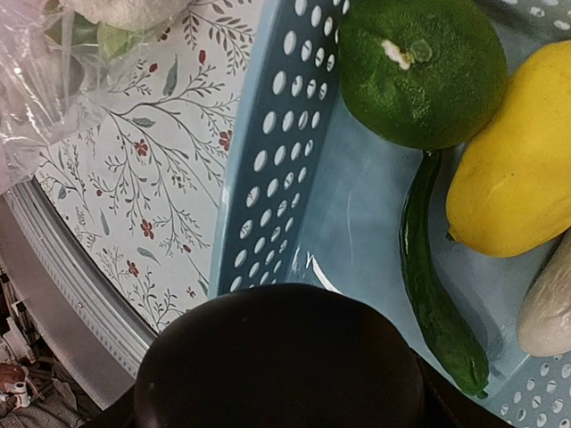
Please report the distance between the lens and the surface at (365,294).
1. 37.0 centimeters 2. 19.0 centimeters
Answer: 2. 19.0 centimeters
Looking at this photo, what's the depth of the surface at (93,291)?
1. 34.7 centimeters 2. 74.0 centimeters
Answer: 1. 34.7 centimeters
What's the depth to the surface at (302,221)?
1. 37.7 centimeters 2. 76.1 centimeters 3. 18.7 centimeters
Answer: 3. 18.7 centimeters
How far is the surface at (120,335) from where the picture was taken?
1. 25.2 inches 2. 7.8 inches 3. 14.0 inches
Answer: 3. 14.0 inches
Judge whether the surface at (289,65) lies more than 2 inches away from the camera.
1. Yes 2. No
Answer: 1. Yes
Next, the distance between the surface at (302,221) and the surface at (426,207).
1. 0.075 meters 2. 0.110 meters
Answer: 1. 0.075 meters
